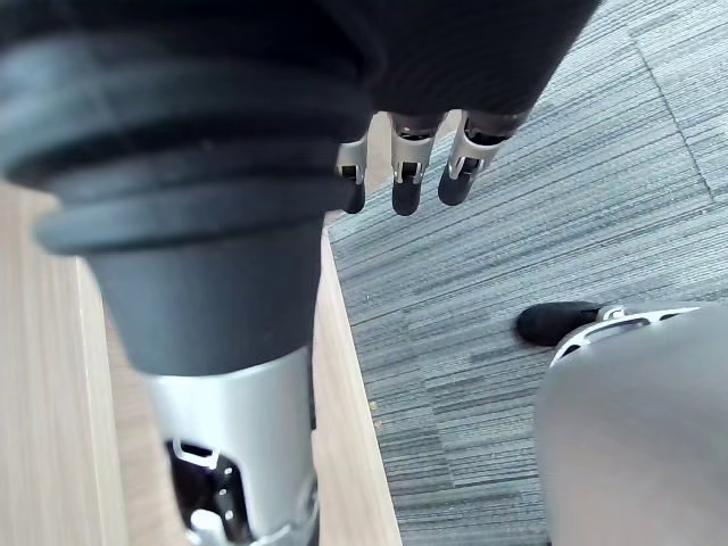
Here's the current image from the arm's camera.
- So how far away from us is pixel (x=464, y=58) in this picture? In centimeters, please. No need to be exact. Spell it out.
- six centimetres
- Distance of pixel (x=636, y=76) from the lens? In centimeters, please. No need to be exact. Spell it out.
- fifty-four centimetres
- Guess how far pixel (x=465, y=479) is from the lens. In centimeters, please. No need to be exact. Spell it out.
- fifty-seven centimetres
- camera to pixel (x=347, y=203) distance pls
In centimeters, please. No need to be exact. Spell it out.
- six centimetres
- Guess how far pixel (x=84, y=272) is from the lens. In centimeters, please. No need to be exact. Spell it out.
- twenty-seven centimetres
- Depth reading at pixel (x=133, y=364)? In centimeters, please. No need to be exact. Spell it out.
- six centimetres
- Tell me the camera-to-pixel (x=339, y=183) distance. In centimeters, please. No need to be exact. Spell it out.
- six centimetres
